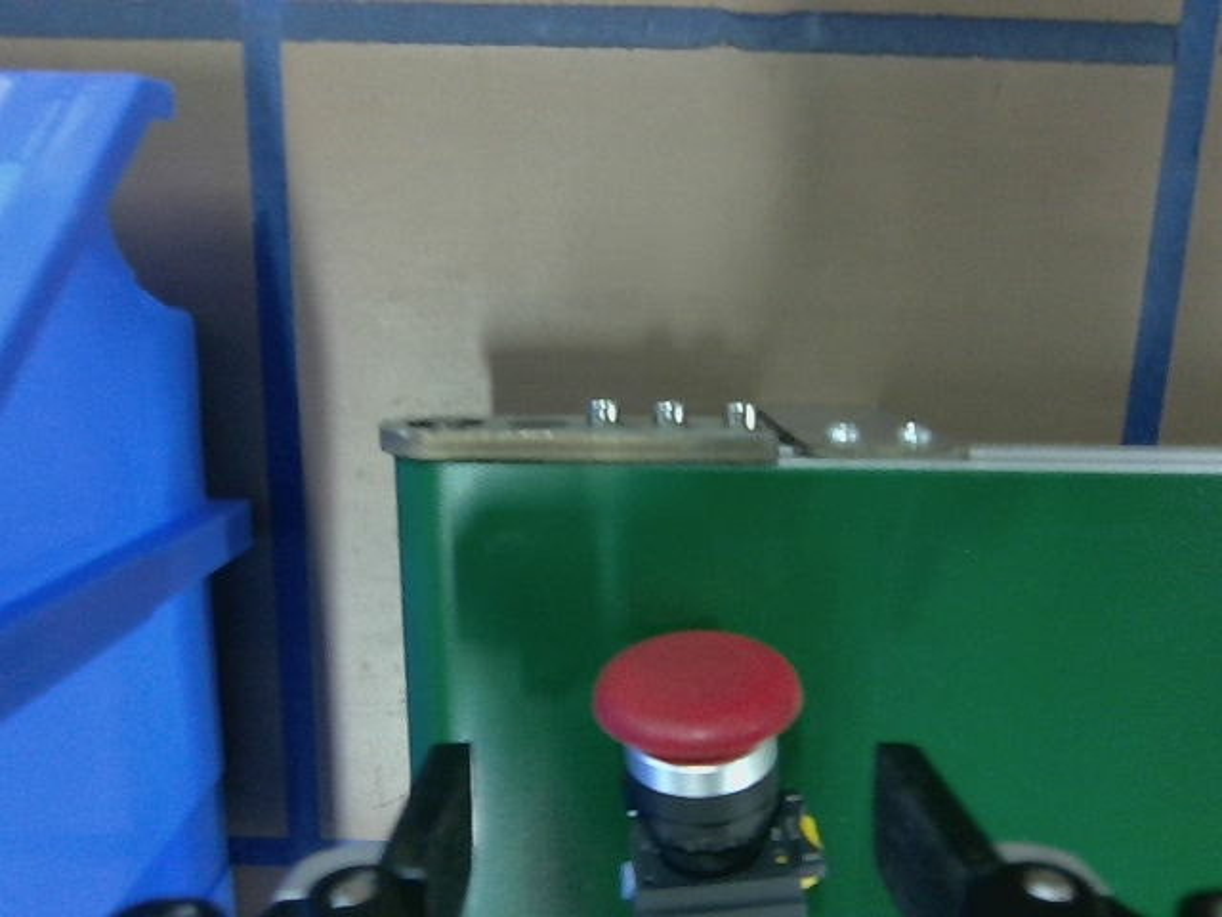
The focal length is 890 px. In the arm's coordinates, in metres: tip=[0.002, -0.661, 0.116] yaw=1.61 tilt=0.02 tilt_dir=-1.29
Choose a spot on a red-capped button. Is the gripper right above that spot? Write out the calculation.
Red-capped button: at (690, 696)
Going straight down, the gripper lands at: (682, 758)
Error right in the picture ≈ 0.001 m
Error up in the picture ≈ 0.009 m
Picture right, in the arm's axes = (cos(yaw), sin(yaw)) = (cos(1.61), sin(1.61)) = (-0.039, 0.999)
Picture up, in the arm's axes = (-sin(yaw), cos(yaw)) = (-0.999, -0.039)
Move = error right * picture right + error up * picture up = 0.001 * (-0.039, 0.999) + 0.009 * (-0.999, -0.039) = (-0.009, 0.001) m
Target = tip + move = (0.002, -0.661) + (-0.009, 0.001) = (-0.007, -0.660) m
Distance to move = sqrt((-0.009)^2 + 0.001^2) = 0.009 m
Lined up (within 0.02 m)? 0.009 < 0.02, so yes
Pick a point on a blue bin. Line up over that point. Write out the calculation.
Blue bin: at (111, 533)
Going straight down, the gripper lands at: (682, 758)
Error right in the picture ≈ -0.126 m
Error up in the picture ≈ 0.039 m
Picture right, in the arm's axes = (cos(yaw), sin(yaw)) = (cos(1.61), sin(1.61)) = (-0.039, 0.999)
Picture up, in the arm's axes = (-sin(yaw), cos(yaw)) = (-0.999, -0.039)
Move = error right * picture right + error up * picture up = -0.126 * (-0.039, 0.999) + 0.039 * (-0.999, -0.039) = (-0.034, -0.127) m
Target = tip + move = (0.002, -0.661) + (-0.034, -0.127) = (-0.032, -0.788) m
Distance to move = sqrt((-0.034)^2 + (-0.127)^2) = 0.131 m
Lined up before moving (within 0.02 m)? 0.131 >= 0.02, so no
